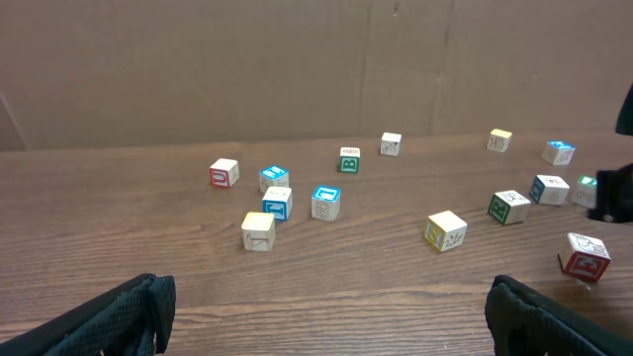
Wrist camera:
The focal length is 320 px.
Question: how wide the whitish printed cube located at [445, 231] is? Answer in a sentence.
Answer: The width of the whitish printed cube located at [445, 231] is 4.5 cm.

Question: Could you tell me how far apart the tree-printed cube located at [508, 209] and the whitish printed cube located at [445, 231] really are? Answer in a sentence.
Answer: The estimated distance from the whitish printed cube located at [445, 231] to the tree-printed cube located at [508, 209] is 10.8 cm.

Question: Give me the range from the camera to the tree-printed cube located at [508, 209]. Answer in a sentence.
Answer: Looking through the camera, the tree-printed cube located at [508, 209] is about 38.5 cm away.

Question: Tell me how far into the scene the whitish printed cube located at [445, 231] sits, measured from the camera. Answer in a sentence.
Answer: The whitish printed cube located at [445, 231] is at a depth of 33.8 cm.

